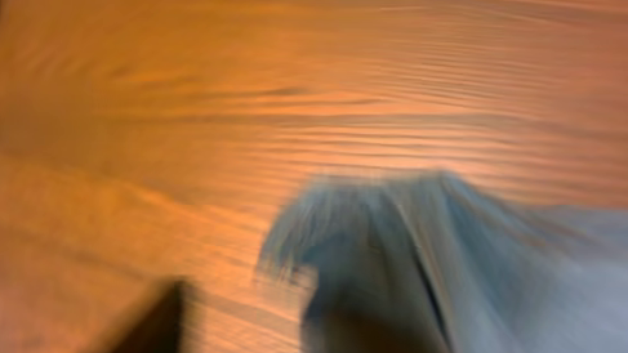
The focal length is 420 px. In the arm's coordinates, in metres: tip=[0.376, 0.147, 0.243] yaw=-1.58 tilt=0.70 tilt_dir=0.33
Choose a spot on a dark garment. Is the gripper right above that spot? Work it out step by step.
Dark garment: pixel (519, 290)
Where the gripper would land: (341, 260)
Gap right in the image ≈ 0.121 m
Gap up in the image ≈ -0.019 m
Image right, in the arm's axes = (cos(yaw), sin(yaw)) = (cos(-1.58), sin(-1.58)) = (-0.009, -1.000)
Image up, in the arm's axes = (-sin(yaw), cos(yaw)) = (1.000, -0.009)
Move = gap right × image right + gap up × image up = 0.121 × (-0.009, -1.000) + (-0.019) × (1.000, -0.009) = (-0.020, -0.121) m
Target = tip + move = (0.376, 0.147) + (-0.020, -0.121) = (0.356, 0.026) m
Distance to move = √((-0.020)² + (-0.121)²) = 0.123 m
Lined up (within 0.02 m)? 0.123 ≥ 0.02, so no
